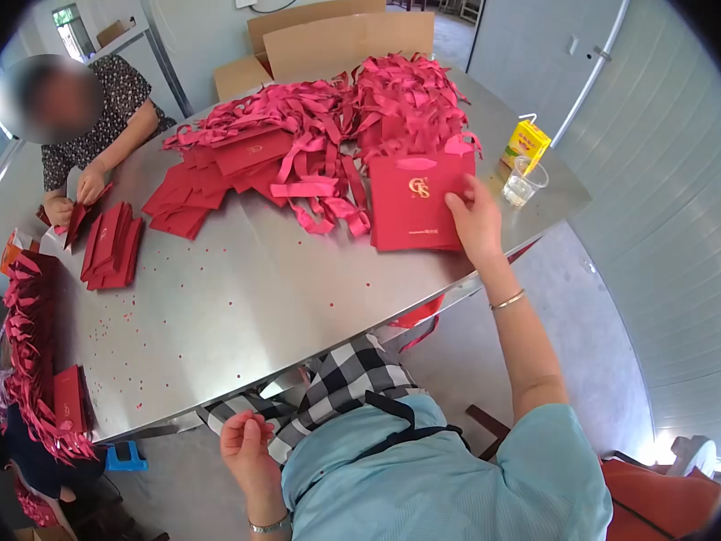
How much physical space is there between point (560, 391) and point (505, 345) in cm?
10.3

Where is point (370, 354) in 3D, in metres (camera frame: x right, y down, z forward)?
(0.019, 0.160, 0.510)

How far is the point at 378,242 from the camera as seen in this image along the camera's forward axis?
15.82 inches

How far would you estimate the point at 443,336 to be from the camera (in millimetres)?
1122

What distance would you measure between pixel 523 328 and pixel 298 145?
1.446ft

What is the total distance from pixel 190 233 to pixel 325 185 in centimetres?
25.0

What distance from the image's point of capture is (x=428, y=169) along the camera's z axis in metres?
0.389

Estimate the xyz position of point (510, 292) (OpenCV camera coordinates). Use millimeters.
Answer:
(198, 26, 325)

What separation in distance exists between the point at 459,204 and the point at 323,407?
41.0 centimetres

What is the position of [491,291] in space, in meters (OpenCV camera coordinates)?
(0.174, 0.026, 0.337)

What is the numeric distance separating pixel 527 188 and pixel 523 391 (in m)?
0.367

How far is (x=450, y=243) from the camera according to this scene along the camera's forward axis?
39.9 cm

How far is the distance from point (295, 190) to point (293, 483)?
0.449m

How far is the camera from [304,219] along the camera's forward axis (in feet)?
1.361

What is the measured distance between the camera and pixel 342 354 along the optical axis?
1.665 ft

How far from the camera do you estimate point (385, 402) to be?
0.413m

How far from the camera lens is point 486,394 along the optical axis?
1.014 metres

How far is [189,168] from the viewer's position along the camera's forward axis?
43.5cm
